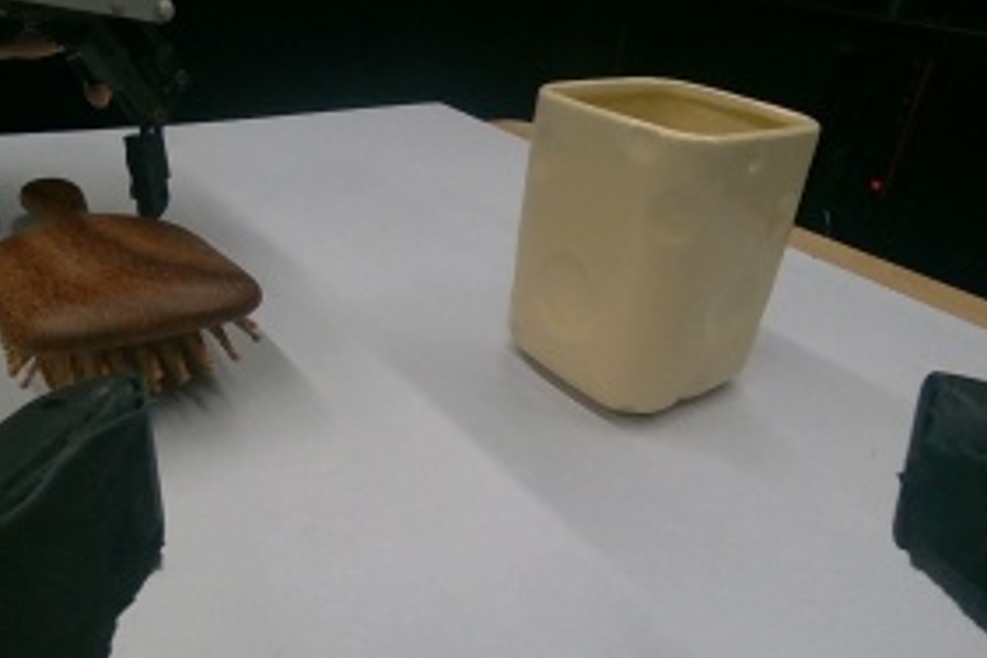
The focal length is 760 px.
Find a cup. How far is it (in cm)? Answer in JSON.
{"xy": [670, 162], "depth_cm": 23.7}
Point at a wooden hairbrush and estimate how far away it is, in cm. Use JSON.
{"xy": [113, 288], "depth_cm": 25.5}
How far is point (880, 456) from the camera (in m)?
0.286
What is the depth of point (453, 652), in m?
0.196
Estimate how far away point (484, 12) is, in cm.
122.8
